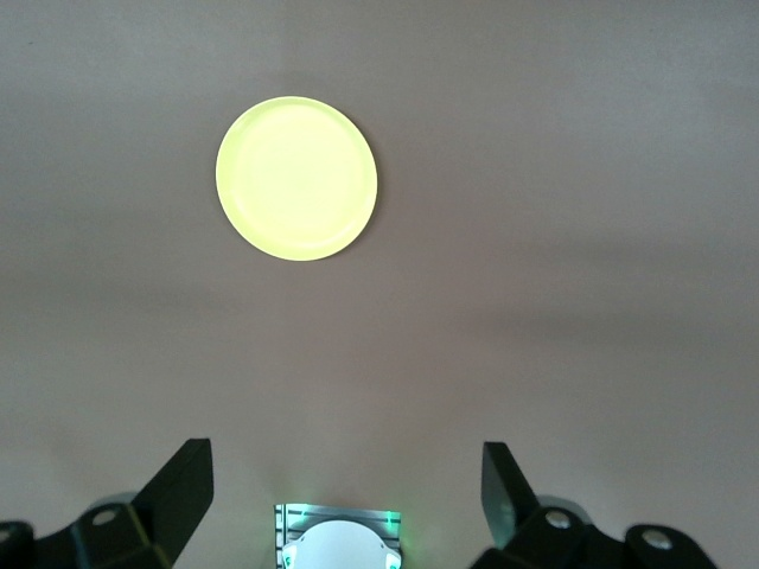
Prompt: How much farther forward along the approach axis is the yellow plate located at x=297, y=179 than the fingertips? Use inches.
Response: around 15.6 in

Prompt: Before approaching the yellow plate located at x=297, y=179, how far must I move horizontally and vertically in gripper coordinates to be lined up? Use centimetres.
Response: left: 8.6 cm, up: 14.1 cm

